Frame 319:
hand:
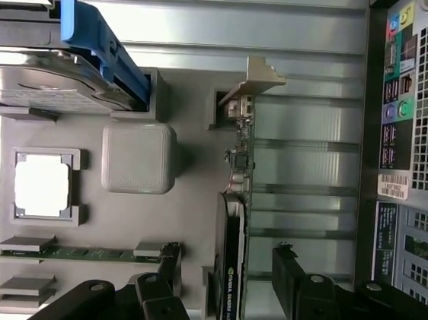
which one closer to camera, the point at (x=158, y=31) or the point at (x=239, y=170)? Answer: the point at (x=239, y=170)
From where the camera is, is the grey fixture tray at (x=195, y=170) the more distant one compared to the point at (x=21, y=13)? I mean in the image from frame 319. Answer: yes
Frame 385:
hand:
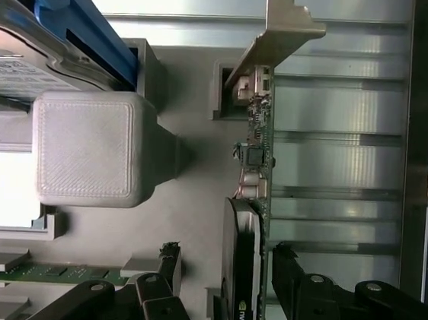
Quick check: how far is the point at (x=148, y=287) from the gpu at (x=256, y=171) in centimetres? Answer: about 7.1 centimeters
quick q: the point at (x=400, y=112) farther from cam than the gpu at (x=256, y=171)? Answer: yes
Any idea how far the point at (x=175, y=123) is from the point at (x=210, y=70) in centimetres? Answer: about 4.5 centimeters
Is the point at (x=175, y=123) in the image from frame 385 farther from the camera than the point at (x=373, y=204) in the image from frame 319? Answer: no
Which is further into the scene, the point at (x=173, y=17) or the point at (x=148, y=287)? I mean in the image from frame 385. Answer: the point at (x=173, y=17)
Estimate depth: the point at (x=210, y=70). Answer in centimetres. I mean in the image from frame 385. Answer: about 21.3 centimeters
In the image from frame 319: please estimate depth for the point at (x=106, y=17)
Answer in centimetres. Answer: about 26.3 centimeters
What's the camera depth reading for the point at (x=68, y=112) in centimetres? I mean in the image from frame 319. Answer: about 24.4 centimeters
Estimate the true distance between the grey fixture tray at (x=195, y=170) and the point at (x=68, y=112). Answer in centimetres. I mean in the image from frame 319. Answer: about 11.5 centimeters
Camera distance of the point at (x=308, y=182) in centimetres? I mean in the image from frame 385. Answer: about 21.6 centimeters
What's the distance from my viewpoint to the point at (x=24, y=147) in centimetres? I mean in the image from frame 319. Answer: about 24.6 centimeters
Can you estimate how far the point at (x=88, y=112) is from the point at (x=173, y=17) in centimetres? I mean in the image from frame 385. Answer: about 17.2 centimeters
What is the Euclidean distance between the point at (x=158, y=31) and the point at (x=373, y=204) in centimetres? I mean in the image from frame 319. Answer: about 23.7 centimeters
